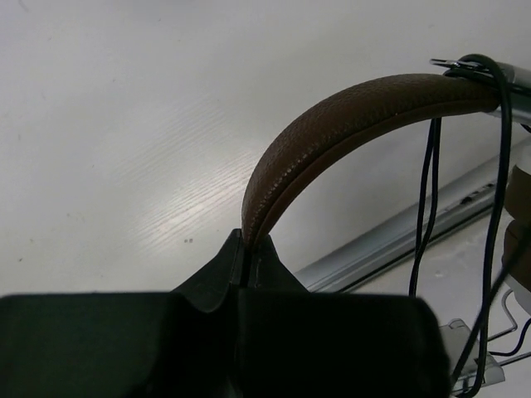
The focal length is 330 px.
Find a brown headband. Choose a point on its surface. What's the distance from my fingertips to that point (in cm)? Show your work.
Where the fingertips would meet: at (252, 238), depth ≈ 14.9 cm
Brown headband: at (373, 108), depth ≈ 10.1 cm
Forward = object depth − fingertip depth = 10.1 − 14.9 = -4.8 cm
Right of the fingertips ≈ 4.0 cm
Down from the fingertips ≈ -4.6 cm
Total distance = √(forward² + right² + down²) = √((-4.8)² + 4.0² + (-4.6)²) = 7.8 cm
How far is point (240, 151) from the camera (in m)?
0.32
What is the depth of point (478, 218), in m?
0.30
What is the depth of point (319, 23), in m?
0.31
